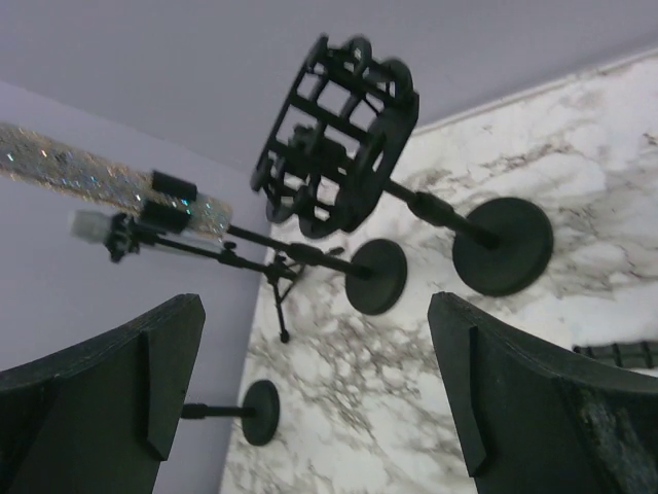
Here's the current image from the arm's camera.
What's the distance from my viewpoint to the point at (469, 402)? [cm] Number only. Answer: 10.8
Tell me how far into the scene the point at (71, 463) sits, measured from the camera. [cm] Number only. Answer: 7.4
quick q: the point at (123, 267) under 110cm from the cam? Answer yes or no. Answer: yes
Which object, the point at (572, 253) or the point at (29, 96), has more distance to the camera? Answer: point at (29, 96)
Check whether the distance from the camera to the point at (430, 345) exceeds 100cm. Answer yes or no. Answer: no
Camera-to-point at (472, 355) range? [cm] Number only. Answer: 10.5
